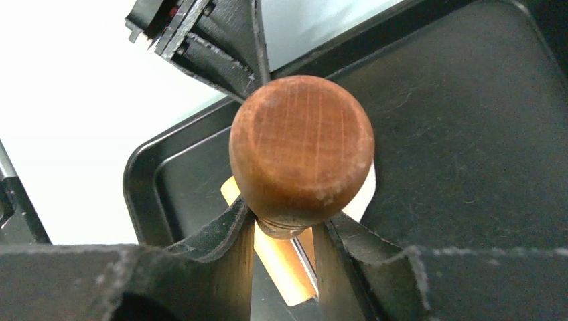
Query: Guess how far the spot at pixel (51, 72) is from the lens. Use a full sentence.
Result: The spot at pixel (51, 72) sits 0.32 meters from the camera.
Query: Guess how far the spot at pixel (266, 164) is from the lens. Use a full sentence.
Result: The spot at pixel (266, 164) sits 0.07 meters from the camera.
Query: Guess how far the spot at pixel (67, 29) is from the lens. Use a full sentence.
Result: The spot at pixel (67, 29) sits 0.31 meters from the camera.
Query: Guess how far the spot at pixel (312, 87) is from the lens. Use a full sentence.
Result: The spot at pixel (312, 87) sits 0.07 meters from the camera.
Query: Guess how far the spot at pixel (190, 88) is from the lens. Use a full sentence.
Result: The spot at pixel (190, 88) sits 0.26 meters from the camera.
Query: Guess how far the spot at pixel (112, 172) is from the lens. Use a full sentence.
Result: The spot at pixel (112, 172) sits 0.29 meters from the camera.
